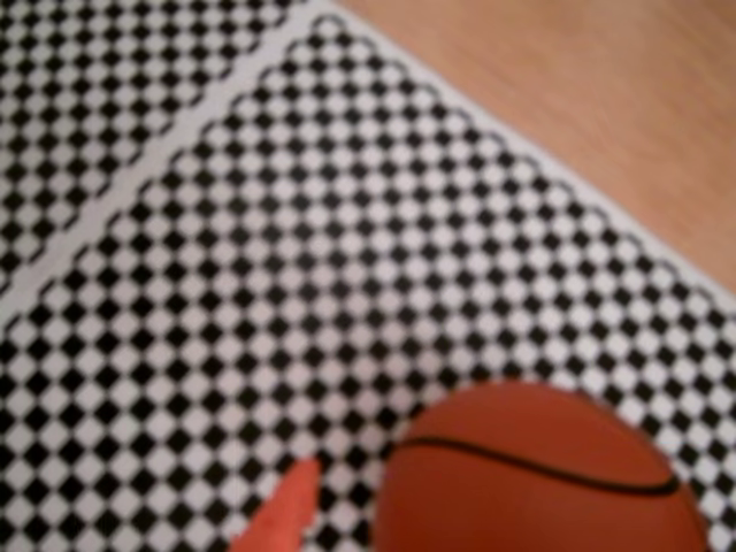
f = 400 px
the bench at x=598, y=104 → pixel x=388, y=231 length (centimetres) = 8.8
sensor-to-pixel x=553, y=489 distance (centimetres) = 5.8
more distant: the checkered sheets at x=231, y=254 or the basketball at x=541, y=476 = checkered sheets
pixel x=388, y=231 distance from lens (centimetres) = 12.6
